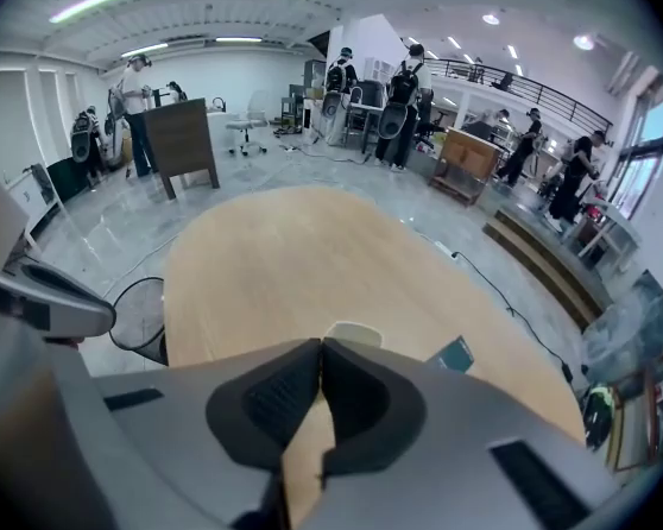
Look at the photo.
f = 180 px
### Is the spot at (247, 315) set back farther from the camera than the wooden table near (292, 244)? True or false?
false

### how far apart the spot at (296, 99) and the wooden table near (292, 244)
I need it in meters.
Best guess: 4.96 metres.

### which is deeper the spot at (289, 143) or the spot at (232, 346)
The spot at (289, 143) is further.

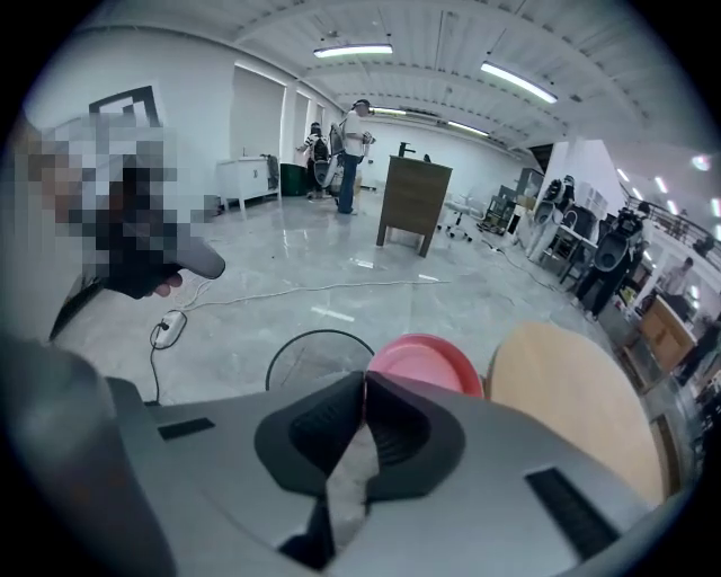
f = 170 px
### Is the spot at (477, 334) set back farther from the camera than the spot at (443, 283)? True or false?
false

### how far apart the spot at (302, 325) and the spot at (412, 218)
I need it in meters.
Best guess: 1.13 metres.

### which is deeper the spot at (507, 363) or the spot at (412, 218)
The spot at (412, 218) is further.

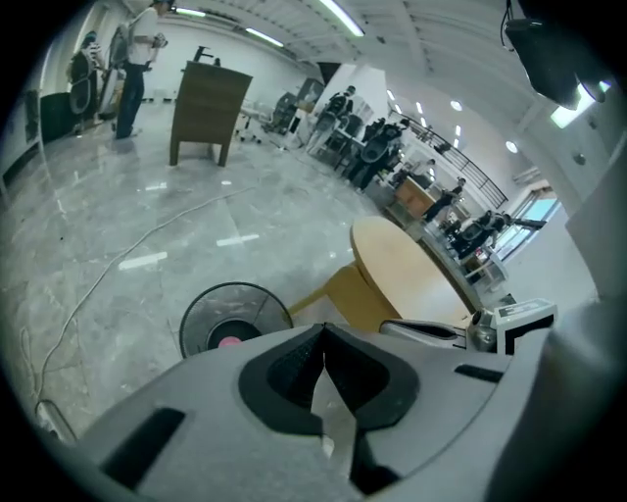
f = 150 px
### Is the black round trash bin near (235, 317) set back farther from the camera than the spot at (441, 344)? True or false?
true

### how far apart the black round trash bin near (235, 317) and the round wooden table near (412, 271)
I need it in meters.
Best guess: 0.61 metres.

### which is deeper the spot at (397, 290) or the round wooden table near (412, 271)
The round wooden table near (412, 271) is further.

